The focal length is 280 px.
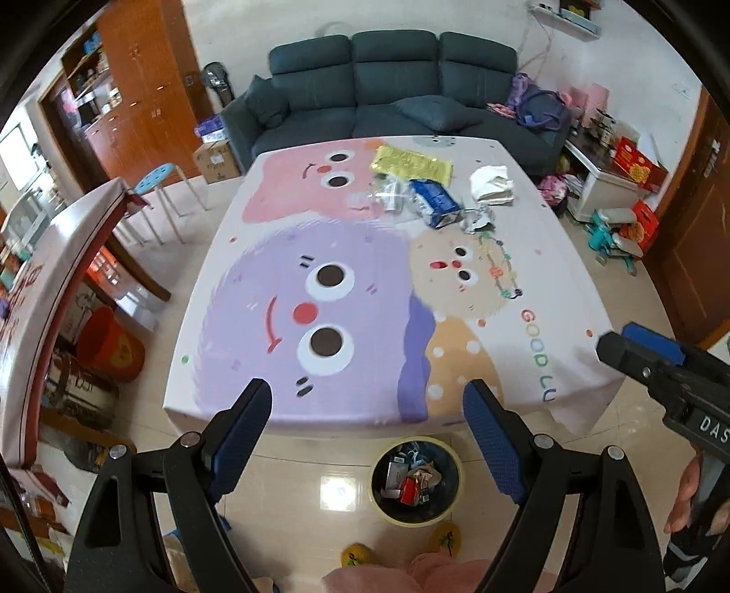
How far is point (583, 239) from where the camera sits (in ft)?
4.11

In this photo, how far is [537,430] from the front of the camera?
2.580ft

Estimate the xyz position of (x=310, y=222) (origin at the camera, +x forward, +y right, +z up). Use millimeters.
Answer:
(447, -89, 145)

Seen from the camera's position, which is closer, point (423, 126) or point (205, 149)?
point (423, 126)

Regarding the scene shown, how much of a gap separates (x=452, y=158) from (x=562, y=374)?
1.625 feet

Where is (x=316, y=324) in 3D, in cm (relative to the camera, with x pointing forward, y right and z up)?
(34.0, -5.8, -1.8)

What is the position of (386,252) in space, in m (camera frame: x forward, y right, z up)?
(0.394, 0.032, 0.082)

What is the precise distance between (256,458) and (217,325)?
702 millimetres

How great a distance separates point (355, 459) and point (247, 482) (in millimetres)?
396

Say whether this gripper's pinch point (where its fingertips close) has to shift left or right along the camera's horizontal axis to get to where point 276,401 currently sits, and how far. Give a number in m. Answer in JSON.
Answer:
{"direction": "left", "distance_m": 0.097}

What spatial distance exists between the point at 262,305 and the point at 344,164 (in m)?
0.37

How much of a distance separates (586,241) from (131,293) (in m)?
2.80

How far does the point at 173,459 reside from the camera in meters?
0.06

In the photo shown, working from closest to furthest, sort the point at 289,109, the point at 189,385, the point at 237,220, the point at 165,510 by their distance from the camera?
the point at 189,385, the point at 237,220, the point at 165,510, the point at 289,109

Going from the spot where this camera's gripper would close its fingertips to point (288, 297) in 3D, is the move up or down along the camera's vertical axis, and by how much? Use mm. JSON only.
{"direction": "up", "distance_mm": 51}

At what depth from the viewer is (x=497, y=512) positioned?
0.66 meters

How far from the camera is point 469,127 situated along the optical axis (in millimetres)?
1211

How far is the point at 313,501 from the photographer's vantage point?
0.74m

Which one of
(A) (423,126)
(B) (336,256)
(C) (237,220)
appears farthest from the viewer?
(A) (423,126)

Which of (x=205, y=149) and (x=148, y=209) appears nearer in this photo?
(x=205, y=149)

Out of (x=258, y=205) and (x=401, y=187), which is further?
(x=258, y=205)

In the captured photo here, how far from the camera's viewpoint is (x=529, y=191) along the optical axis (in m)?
0.47

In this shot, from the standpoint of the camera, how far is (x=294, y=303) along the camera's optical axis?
1.181 feet

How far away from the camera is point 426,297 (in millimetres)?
348

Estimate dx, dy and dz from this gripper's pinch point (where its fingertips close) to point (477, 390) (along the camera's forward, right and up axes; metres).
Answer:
(-0.028, 0.045, 0.002)

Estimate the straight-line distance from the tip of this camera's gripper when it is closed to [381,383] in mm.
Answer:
170

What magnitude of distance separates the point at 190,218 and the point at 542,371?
209.4 cm
